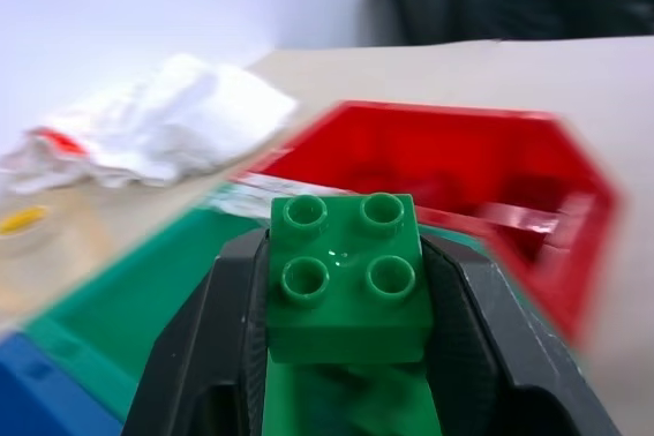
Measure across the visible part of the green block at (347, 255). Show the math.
Physical span ≈ 3.5 cm
Edge pixels: (347, 195), (347, 362)
Span in the image = 362 − 195 = 167 px
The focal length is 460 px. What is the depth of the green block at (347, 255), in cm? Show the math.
Depth = focal length × physical span ÷ span in the image = 460 × 3.5 ÷ 167 = 9.6 cm
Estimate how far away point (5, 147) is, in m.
0.52
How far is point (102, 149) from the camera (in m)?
0.48
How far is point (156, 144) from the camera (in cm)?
47.7
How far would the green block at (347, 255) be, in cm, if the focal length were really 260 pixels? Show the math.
Depth = focal length × physical span ÷ span in the image = 260 × 3.5 ÷ 167 = 5.4 cm
